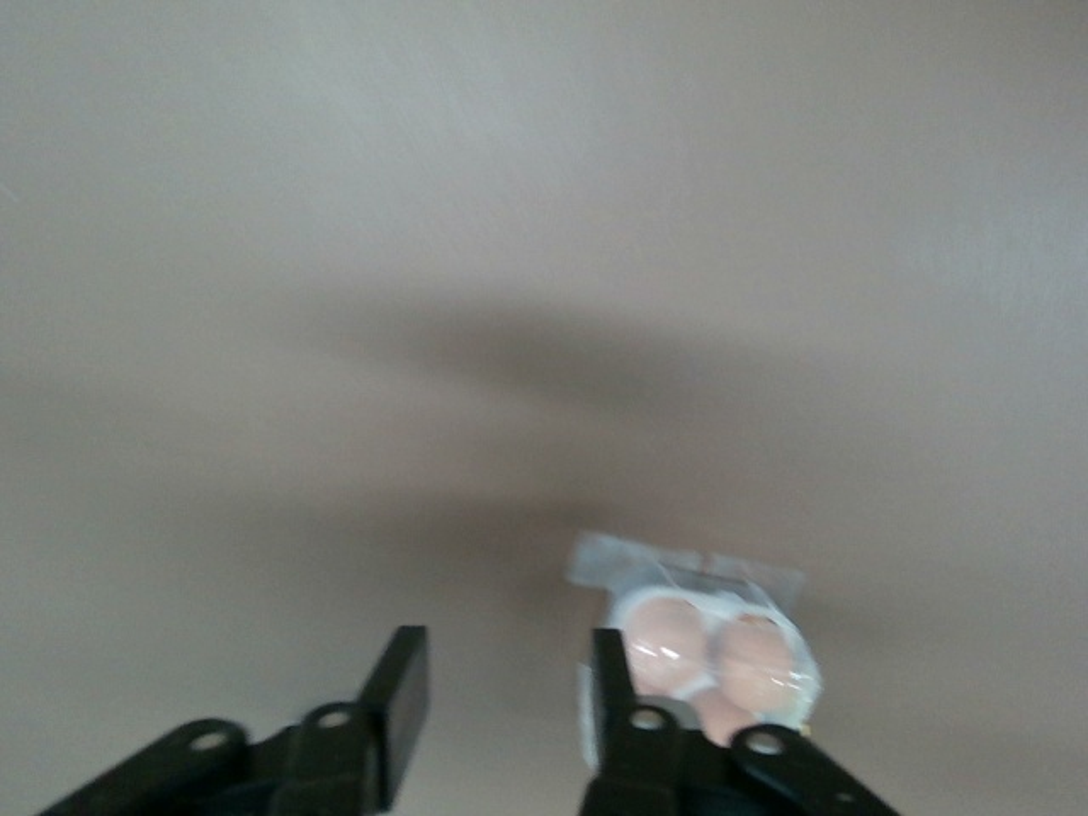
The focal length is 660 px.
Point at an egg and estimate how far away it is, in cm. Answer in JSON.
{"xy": [663, 628], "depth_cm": 33.1}
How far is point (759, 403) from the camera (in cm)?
34.2
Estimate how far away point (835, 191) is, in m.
0.313
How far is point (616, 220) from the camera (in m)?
0.309
